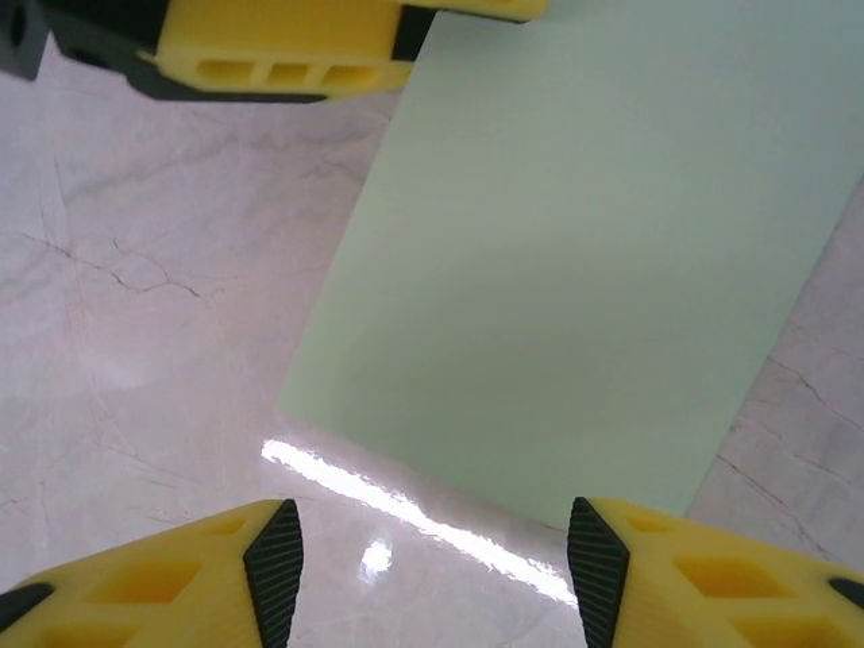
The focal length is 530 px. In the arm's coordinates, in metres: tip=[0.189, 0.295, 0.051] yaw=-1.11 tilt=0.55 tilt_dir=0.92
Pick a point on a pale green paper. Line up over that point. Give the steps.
Pale green paper: at (574, 270)
Spot straight below the gripper: (478, 469)
Gap right in the image ≈ 0.025 m
Gap up in the image ≈ 0.046 m
Image right, in the arm's axes = (cos(yaw), sin(yaw)) = (cos(-1.11), sin(-1.11)) = (0.445, -0.896)
Image up, in the arm's axes = (-sin(yaw), cos(yaw)) = (0.896, 0.445)
Move = gap right × image right + gap up × image up = 0.025 × (0.445, -0.896) + 0.046 × (0.896, 0.445) = (0.052, -0.002) m
Goal = tip + move = (0.189, 0.295) + (0.052, -0.002) = (0.241, 0.293) m
Distance to move = √(0.052² + (-0.002)²) = 0.052 m
Lined up to begin with (within 0.02 m)? 0.052 ≥ 0.02, so no
